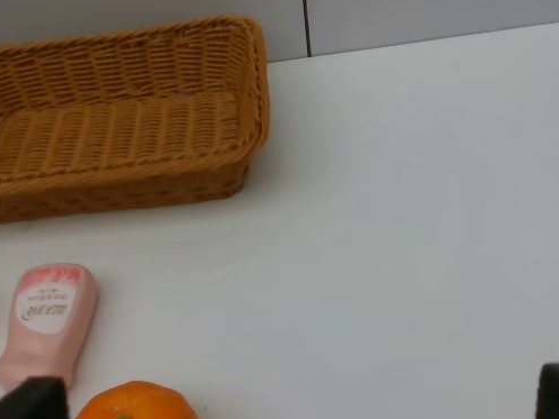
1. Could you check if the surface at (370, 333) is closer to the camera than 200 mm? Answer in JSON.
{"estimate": false}
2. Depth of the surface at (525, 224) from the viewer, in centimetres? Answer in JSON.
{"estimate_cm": 50.6}
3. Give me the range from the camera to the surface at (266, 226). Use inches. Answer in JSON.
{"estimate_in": 21.0}
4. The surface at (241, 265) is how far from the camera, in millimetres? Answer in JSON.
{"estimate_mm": 508}
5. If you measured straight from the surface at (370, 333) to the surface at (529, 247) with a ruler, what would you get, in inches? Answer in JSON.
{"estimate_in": 5.4}
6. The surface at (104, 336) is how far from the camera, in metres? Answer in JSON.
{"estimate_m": 0.474}
